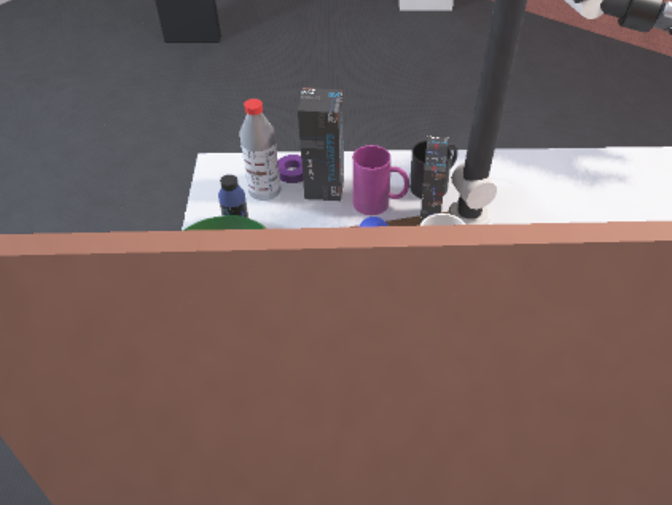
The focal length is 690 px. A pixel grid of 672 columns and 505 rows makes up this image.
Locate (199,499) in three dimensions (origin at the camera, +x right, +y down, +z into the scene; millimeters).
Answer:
(-143, 259, 730)

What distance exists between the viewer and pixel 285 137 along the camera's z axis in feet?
8.50

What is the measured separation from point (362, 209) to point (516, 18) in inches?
18.27

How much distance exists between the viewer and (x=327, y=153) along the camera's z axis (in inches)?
49.12

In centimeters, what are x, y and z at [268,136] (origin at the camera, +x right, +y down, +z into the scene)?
(-12.0, -20.7, 124.1)

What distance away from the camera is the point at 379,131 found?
2.61 m

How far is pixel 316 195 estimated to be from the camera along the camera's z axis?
1322 mm

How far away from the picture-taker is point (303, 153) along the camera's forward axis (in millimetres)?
1254

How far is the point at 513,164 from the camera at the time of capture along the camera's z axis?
4.573 feet

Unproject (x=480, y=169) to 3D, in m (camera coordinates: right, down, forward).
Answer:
(0.244, -0.140, 1.151)

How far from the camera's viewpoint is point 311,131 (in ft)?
3.99

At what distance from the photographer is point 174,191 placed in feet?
7.83

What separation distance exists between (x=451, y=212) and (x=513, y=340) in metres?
0.72

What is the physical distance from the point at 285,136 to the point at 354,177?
138.9 cm

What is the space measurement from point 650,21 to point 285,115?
1.73 meters

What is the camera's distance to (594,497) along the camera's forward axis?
2.472 feet
